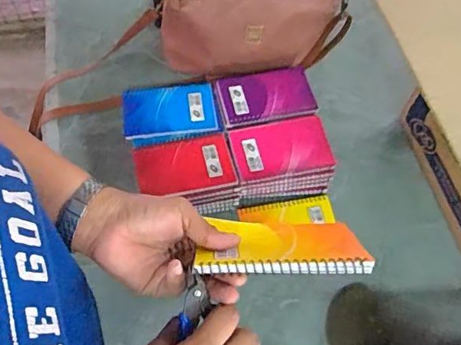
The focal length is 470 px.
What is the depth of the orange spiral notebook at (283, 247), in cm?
37.8
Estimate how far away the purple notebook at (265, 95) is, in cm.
68.0
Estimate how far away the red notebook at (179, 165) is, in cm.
64.5
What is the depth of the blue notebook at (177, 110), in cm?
67.6
